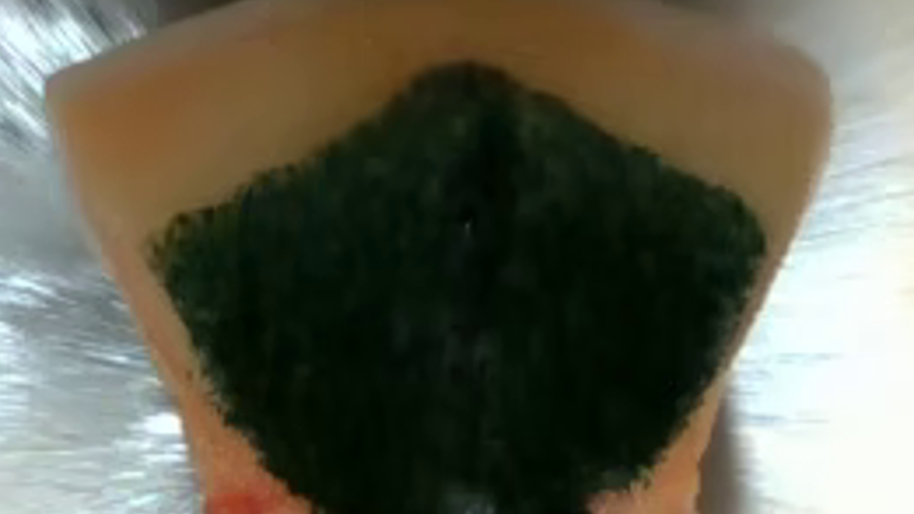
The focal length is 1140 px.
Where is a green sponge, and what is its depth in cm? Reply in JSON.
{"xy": [457, 291], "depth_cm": 8.2}
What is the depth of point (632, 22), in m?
0.09
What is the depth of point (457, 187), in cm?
8.2
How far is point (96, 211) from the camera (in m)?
0.08
